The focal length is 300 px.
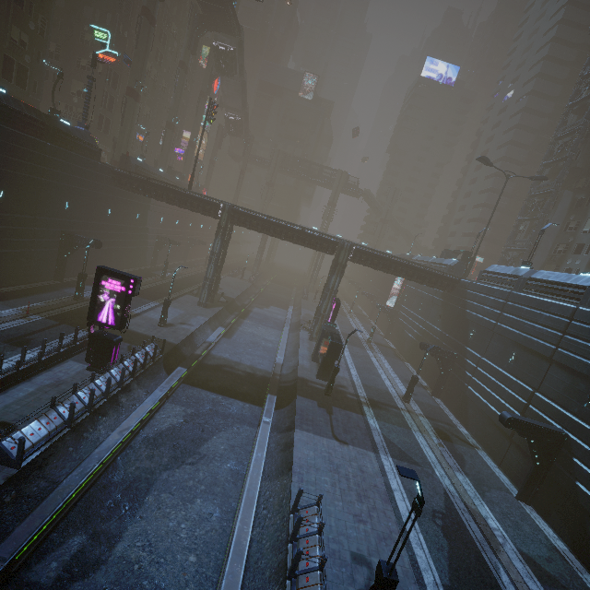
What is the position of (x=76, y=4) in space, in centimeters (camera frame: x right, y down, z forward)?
(-2725, -3636, 3688)

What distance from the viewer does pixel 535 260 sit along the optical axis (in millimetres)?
39844

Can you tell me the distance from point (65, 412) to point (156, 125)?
58262mm

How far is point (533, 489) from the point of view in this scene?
56.5 feet

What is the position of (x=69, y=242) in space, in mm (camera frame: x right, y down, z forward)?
(-20988, -4850, 27469)

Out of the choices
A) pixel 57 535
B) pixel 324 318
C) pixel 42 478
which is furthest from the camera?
pixel 324 318

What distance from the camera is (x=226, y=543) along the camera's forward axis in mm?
11305

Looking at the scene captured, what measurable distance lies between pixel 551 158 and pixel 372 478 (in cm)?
4974

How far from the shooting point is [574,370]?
17.4 meters

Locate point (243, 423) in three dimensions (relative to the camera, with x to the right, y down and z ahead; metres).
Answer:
(-3.18, 8.00, 18.36)

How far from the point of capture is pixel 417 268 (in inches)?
1256

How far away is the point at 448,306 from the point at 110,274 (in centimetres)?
3195

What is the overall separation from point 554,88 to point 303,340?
6706cm

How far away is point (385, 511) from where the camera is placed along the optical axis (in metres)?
13.8

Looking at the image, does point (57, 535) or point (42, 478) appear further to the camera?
point (42, 478)

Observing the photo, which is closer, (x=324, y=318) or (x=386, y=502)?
(x=386, y=502)

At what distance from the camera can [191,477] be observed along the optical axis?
13609 mm

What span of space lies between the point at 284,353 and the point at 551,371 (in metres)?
20.4

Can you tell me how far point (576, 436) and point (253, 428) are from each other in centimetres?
1828

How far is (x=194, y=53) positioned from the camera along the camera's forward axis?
46812mm

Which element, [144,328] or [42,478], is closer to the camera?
[42,478]

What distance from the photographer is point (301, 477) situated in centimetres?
1412

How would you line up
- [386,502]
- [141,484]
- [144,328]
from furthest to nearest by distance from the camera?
1. [144,328]
2. [386,502]
3. [141,484]
